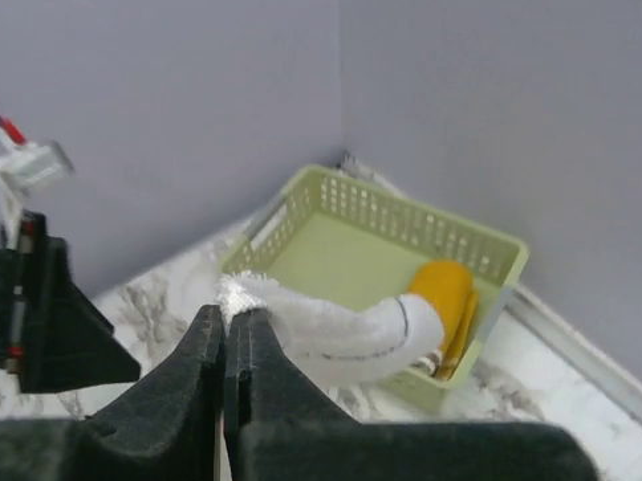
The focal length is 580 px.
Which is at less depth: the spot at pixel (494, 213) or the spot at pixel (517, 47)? spot at pixel (517, 47)
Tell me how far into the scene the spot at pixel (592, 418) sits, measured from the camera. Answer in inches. 23.9
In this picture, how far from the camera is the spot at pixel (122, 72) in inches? 24.3
